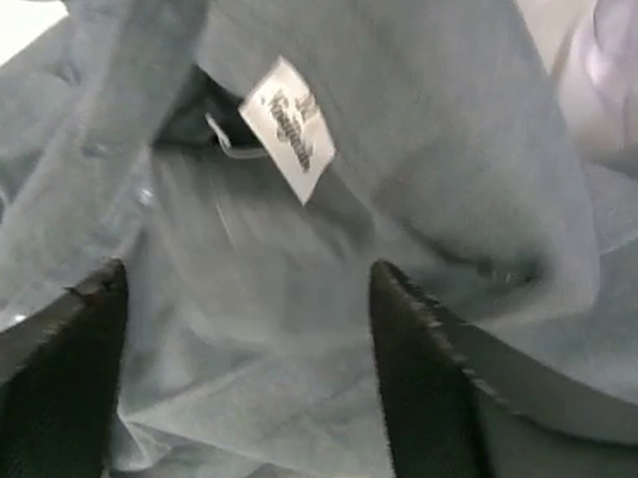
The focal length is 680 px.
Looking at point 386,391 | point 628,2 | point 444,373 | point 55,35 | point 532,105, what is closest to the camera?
point 444,373

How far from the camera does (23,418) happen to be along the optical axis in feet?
0.263

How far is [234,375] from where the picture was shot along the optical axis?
0.924 ft

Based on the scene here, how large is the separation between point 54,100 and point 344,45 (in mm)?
221

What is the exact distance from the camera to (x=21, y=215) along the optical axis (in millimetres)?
316

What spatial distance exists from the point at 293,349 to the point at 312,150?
8.0cm

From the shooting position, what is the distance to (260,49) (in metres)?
0.172

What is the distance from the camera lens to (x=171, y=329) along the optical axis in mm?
300

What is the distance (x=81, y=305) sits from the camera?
111 millimetres

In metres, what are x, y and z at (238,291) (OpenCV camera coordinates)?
(-0.028, 0.018, 0.234)

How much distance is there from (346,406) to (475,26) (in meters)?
0.179

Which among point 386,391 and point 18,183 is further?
point 18,183

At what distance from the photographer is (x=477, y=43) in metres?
0.157

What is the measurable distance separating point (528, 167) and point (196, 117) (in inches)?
5.76

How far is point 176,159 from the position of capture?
271mm

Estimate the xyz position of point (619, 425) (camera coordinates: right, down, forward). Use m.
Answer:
(0.029, 0.018, 0.069)

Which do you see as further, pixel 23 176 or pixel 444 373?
pixel 23 176

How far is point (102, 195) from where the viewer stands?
0.325 metres

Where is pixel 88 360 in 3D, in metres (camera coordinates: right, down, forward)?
(-0.038, 0.020, 0.111)

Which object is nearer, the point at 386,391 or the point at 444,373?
the point at 444,373

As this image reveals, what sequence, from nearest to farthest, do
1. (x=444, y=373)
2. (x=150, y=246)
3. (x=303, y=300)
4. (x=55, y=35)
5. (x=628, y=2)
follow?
(x=444, y=373) → (x=303, y=300) → (x=628, y=2) → (x=150, y=246) → (x=55, y=35)

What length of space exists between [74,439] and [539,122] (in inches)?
4.87

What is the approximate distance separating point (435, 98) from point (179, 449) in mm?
215
